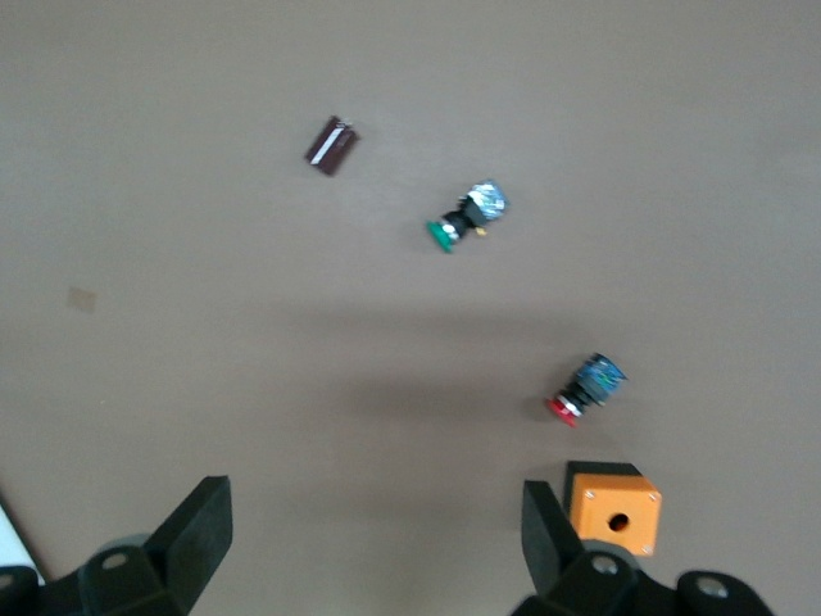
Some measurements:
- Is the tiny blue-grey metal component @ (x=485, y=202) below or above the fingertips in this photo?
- Above.
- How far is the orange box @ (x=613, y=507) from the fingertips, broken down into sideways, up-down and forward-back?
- 8.5 inches right, 6.9 inches down, 12.3 inches forward.
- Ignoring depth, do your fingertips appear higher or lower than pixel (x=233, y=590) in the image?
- Higher.
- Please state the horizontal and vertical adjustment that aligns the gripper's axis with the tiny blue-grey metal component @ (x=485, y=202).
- 3.3 inches right, 5.0 inches up.
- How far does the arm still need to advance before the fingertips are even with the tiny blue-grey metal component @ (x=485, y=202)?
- 13.2 inches.
